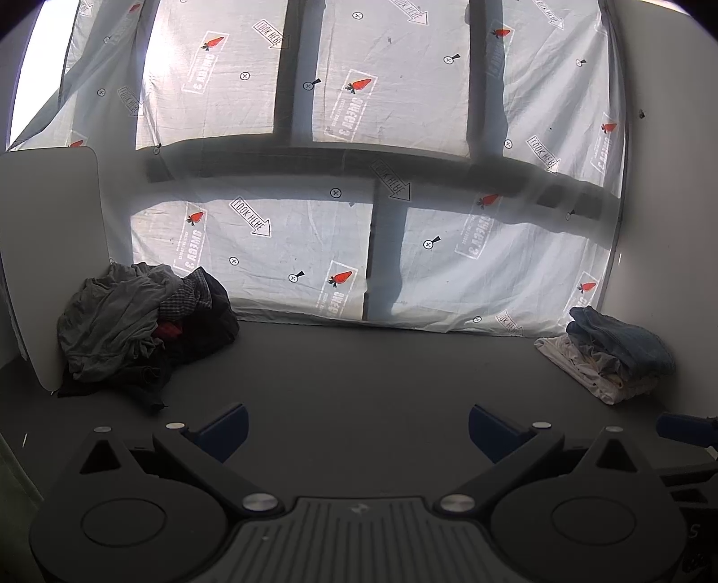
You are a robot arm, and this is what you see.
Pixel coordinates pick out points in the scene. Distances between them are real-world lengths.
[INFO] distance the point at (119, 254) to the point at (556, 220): 135.5 cm
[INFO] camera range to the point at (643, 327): 77.9 cm
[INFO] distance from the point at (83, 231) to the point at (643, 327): 166.8 cm
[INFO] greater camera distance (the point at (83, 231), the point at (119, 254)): The point at (119, 254)
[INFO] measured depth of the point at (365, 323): 101.1 cm
